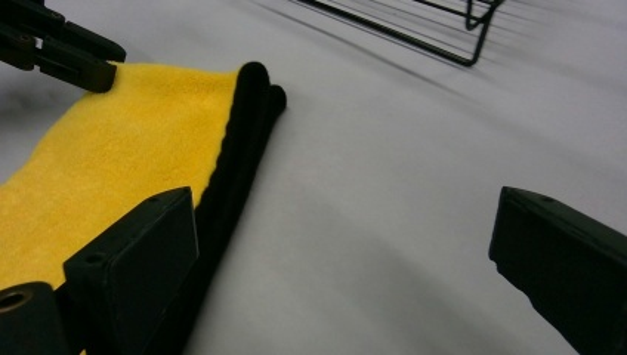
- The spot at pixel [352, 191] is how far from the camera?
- ~0.17 m
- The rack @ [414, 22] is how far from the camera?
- ~0.24 m
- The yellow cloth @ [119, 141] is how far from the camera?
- ~0.19 m
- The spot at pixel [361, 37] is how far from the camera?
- ~0.24 m
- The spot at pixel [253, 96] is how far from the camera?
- ~0.18 m
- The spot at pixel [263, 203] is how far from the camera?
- ~0.17 m
